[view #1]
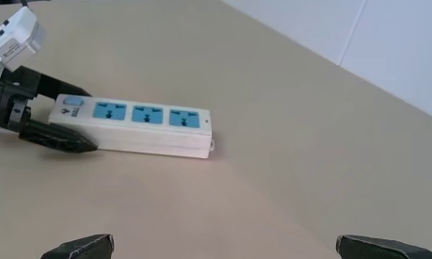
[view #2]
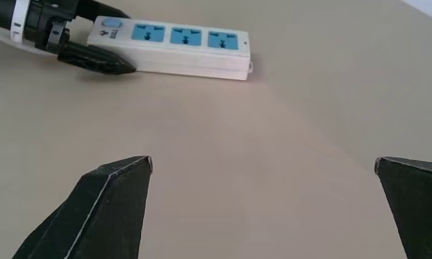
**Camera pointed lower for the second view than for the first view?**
yes

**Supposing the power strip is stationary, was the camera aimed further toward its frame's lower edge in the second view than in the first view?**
yes

